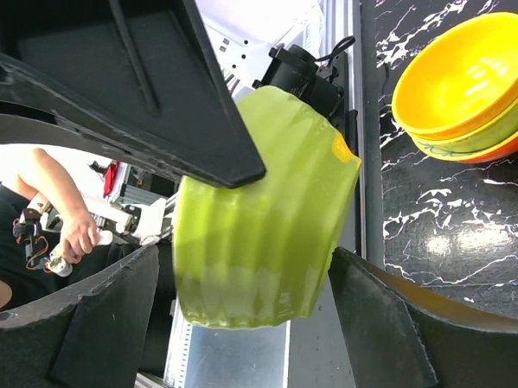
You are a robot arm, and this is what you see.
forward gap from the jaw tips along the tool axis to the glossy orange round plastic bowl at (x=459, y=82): 20.8 cm
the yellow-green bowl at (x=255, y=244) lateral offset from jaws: right 0.5 cm
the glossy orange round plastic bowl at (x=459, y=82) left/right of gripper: right
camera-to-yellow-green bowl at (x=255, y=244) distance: 10.6 cm
